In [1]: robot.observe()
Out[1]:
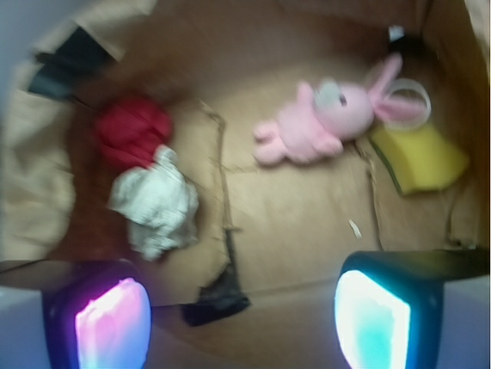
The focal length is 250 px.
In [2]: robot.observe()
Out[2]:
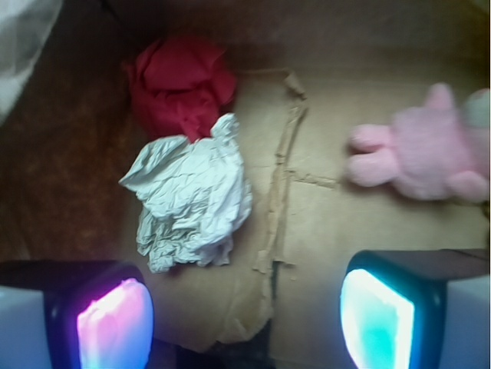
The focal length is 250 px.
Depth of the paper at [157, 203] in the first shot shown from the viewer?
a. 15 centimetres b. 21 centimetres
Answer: a.
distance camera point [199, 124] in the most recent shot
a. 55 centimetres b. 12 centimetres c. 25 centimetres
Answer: b.
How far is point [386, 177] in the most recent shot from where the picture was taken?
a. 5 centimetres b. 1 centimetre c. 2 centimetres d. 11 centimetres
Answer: d.
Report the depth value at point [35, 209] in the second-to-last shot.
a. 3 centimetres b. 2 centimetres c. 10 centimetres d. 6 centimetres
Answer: c.
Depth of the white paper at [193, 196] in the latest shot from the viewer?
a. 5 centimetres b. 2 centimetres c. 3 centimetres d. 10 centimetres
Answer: d.
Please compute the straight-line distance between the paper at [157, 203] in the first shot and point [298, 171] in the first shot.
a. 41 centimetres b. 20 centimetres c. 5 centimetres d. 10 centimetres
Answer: d.
